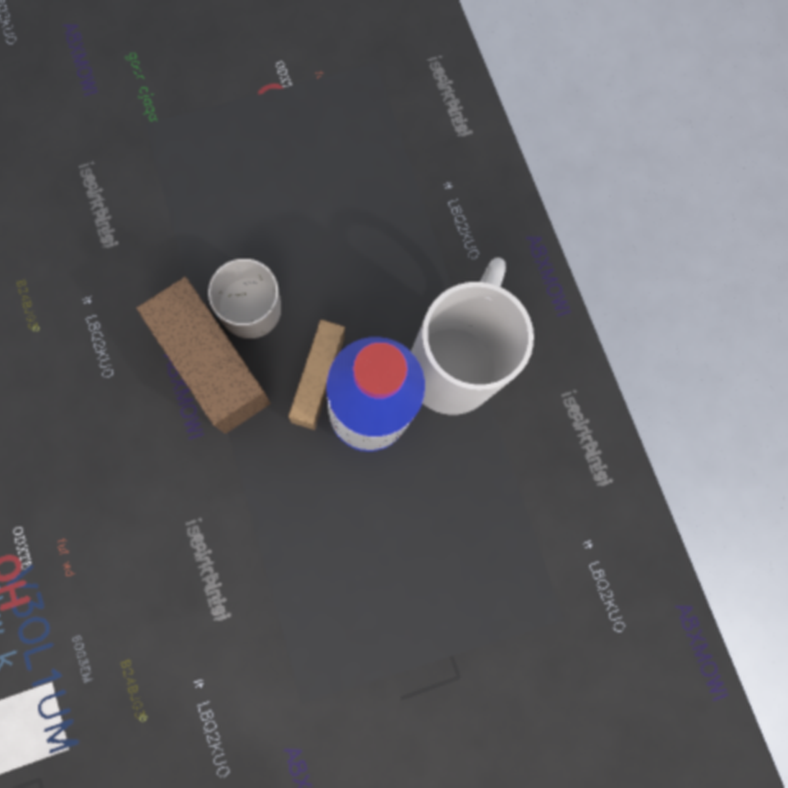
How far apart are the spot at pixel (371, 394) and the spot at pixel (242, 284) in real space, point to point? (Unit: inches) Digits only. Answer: 8.6
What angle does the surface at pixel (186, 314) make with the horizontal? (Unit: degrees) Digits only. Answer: 0
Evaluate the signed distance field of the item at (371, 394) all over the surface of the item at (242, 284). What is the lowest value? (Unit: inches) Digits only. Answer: 2.8
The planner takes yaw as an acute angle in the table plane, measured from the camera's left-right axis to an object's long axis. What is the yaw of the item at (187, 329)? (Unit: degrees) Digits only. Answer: 55
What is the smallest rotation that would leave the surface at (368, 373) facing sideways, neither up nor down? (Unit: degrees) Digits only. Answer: 90
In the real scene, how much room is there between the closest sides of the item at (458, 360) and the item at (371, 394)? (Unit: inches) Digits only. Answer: 0.3
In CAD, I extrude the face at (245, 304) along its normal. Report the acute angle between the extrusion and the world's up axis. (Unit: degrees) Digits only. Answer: 0
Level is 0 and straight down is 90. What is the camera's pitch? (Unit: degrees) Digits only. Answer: 79
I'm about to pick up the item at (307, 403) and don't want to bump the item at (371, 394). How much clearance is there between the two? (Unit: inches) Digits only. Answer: 0.2
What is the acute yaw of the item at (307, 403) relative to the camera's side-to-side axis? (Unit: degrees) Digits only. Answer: 73
